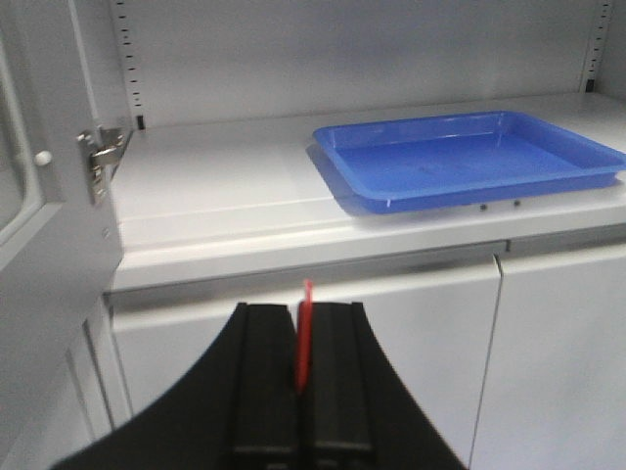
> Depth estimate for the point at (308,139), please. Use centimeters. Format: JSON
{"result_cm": 75.3}
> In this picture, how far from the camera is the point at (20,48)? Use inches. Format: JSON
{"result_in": 12.0}
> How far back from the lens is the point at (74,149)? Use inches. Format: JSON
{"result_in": 14.6}
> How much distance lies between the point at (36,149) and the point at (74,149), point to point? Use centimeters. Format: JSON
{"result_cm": 4.3}
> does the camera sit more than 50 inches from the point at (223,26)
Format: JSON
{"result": false}
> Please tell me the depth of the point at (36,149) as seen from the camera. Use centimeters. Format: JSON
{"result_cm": 32.9}
